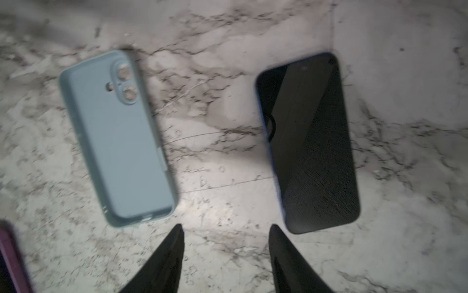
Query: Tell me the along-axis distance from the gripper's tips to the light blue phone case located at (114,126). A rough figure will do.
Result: About 4 inches along the axis.
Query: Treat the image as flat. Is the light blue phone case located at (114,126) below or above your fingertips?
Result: In the image, the light blue phone case located at (114,126) is above the fingertips.
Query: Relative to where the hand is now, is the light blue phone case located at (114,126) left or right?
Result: I'd say left.
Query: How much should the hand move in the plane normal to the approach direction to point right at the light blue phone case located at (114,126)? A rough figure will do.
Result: The gripper should go 4 inches left and 1 inch up.
